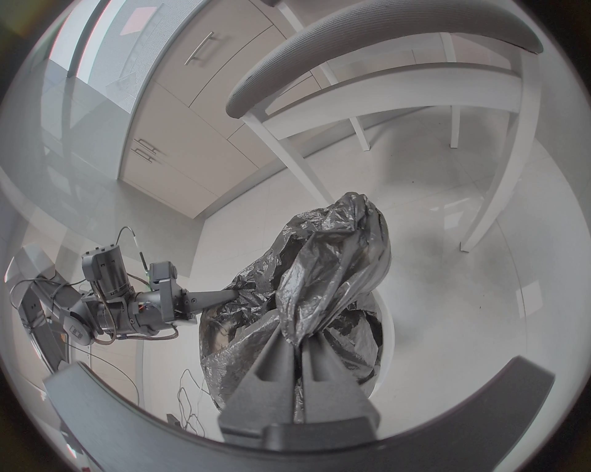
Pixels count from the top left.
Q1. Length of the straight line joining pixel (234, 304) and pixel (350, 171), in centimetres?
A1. 58.8 cm

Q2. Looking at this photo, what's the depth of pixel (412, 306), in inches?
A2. 11.9 in

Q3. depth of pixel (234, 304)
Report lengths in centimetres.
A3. 20.8 cm

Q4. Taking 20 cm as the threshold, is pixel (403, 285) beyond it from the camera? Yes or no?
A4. Yes

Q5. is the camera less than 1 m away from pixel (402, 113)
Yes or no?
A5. Yes

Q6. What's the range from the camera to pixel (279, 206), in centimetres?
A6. 73.4 cm

